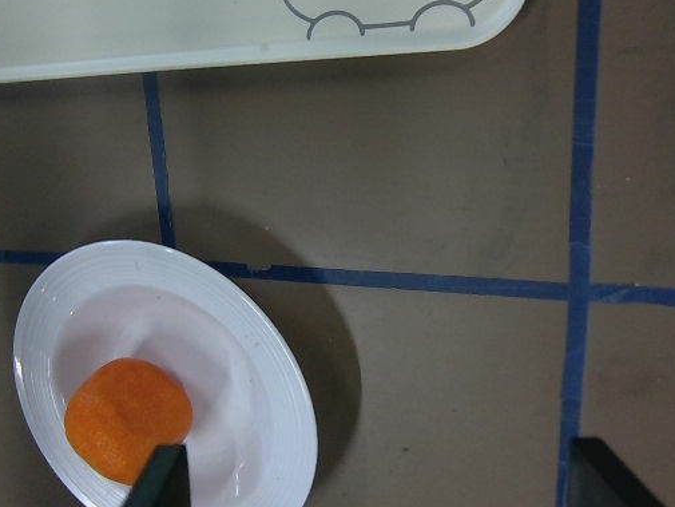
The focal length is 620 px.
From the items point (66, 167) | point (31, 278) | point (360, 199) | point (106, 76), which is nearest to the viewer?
point (360, 199)

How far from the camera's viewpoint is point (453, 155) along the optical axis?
32.4 cm

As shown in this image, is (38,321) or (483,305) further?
(38,321)

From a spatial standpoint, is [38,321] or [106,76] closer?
[106,76]

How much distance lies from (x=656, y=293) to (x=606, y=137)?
0.272 ft

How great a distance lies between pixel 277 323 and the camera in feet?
1.277

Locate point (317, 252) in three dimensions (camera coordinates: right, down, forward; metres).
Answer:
(-0.012, -0.001, 0.366)

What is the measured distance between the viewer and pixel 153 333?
41.0 cm

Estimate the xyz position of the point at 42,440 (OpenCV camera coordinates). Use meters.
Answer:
(-0.209, 0.132, 0.441)

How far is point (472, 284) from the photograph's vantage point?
1.123ft

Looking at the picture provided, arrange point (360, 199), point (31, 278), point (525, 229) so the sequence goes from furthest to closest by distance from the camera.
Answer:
point (31, 278) → point (360, 199) → point (525, 229)

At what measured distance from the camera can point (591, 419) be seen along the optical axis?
0.343m

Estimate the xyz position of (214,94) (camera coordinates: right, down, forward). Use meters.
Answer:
(-0.071, -0.092, 0.356)

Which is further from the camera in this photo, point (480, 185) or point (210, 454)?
point (210, 454)

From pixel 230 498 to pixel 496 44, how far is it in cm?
32.3

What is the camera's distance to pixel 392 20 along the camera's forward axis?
12.28 inches

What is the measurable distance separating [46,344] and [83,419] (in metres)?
0.072

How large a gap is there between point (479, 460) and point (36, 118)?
35.2 centimetres

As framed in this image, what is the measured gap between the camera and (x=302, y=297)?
37.8 cm

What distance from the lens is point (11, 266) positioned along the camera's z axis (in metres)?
0.448

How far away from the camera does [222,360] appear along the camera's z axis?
0.398 metres

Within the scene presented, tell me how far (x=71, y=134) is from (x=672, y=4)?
1.132 ft

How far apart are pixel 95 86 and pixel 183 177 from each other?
7.9 centimetres
